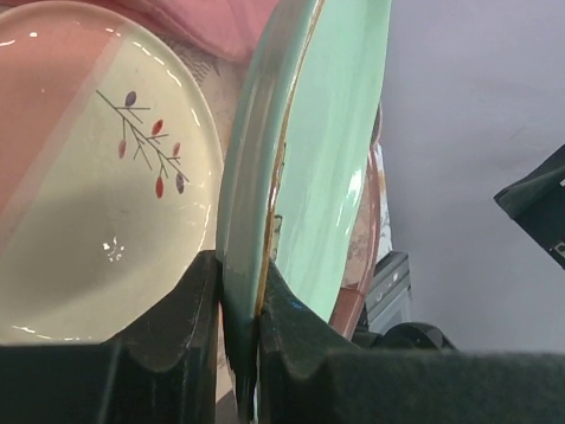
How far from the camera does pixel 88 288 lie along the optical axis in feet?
0.833

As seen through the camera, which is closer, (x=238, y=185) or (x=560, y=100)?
(x=238, y=185)

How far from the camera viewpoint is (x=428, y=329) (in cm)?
57.1

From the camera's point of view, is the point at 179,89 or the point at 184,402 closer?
the point at 184,402

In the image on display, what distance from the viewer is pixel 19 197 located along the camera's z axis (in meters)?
0.224

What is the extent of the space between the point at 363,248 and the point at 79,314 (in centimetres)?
20.7

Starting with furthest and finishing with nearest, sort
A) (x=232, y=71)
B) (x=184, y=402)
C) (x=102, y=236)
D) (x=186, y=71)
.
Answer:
(x=232, y=71), (x=186, y=71), (x=102, y=236), (x=184, y=402)

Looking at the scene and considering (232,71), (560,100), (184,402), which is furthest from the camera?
(560,100)

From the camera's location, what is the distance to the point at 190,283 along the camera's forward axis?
0.111 meters

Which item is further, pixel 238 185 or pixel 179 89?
pixel 179 89

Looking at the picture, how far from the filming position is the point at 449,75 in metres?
0.744

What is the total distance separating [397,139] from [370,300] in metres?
0.277

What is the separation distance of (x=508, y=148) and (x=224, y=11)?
509mm

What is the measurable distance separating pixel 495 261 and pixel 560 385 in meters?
0.822

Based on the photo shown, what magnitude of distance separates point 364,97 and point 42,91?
0.566ft

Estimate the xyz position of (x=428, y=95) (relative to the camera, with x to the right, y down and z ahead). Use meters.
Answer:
(0.233, -0.188, 0.767)

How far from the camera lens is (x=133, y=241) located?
11.14 inches

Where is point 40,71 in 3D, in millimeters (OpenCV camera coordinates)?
(-131, -76, 239)

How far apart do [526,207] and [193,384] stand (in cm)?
44.4

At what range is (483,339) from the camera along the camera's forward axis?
32.84 inches

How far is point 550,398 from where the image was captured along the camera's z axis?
0.110 ft

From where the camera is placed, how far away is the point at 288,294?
106 millimetres

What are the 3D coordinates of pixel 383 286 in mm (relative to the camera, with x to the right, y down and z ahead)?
(165, 122, 788)
